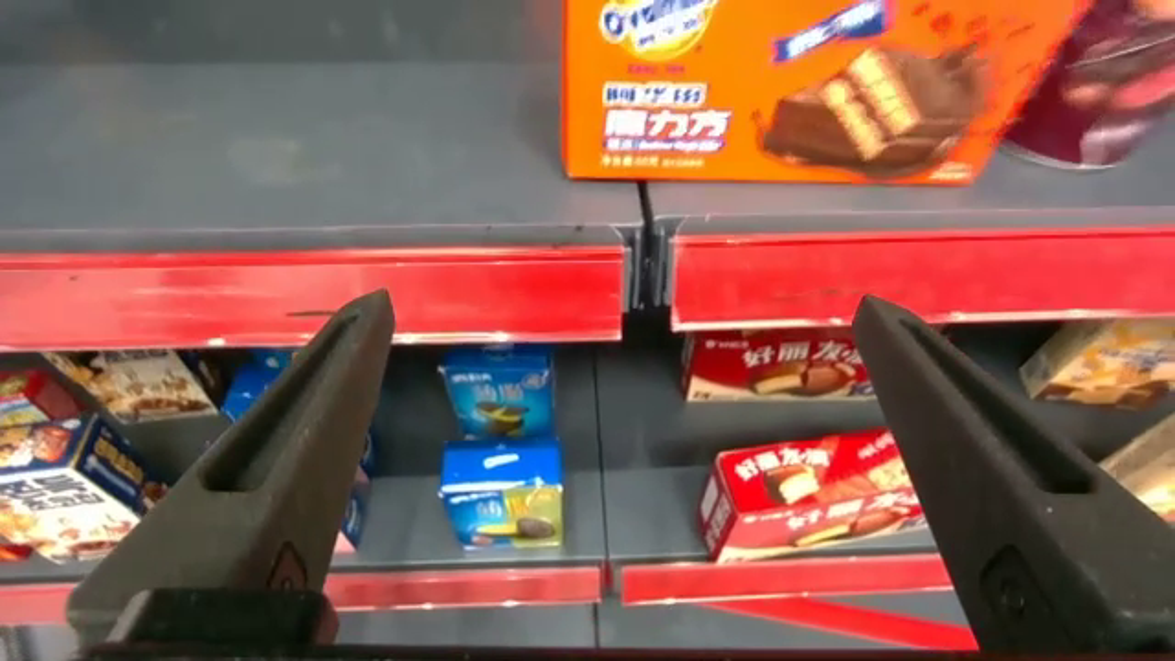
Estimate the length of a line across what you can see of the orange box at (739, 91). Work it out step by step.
True size ≈ 17.3 cm
Opposite edges: (564, 91), (1029, 91)
Size in the image = 1029 - 564 = 465 px
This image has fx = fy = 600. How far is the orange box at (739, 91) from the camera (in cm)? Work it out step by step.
Depth = focal length * true size / size in the image = 600 * 17.3 / 465 = 22.3 cm
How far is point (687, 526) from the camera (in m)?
0.574
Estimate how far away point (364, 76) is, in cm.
31.9
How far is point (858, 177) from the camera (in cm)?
25.1
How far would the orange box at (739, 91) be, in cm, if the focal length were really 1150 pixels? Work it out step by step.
Depth = focal length * true size / size in the image = 1150 * 17.3 / 465 = 42.8 cm
